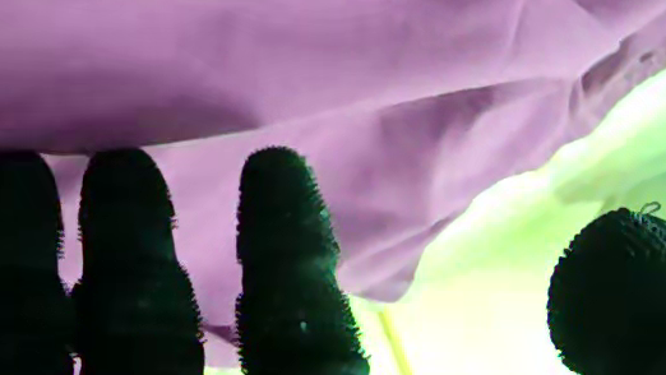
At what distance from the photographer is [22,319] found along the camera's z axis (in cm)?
9.0

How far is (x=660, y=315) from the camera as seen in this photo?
8.6 cm

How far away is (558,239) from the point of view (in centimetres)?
75.8

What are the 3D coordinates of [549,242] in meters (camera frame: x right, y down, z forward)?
(0.201, 0.050, 0.757)

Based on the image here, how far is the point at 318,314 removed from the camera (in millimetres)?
108

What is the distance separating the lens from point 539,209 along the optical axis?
64.4cm

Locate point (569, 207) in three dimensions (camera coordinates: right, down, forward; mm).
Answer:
(213, 15, 731)

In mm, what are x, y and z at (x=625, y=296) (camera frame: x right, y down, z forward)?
(32, 12, 91)

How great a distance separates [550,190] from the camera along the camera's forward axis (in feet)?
1.901

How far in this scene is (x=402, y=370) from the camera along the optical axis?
68.4cm

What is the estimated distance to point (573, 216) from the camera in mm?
755

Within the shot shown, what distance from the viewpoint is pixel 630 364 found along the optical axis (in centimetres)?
8.7

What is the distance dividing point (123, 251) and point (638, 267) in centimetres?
6.9
